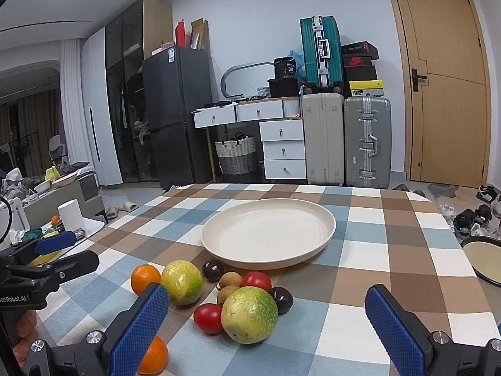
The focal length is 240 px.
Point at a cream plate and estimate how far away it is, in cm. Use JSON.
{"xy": [274, 233], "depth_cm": 36.6}
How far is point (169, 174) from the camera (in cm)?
228.8
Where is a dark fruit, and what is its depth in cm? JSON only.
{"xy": [282, 296], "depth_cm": 21.7}
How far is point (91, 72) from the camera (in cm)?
209.0
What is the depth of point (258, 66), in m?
1.911
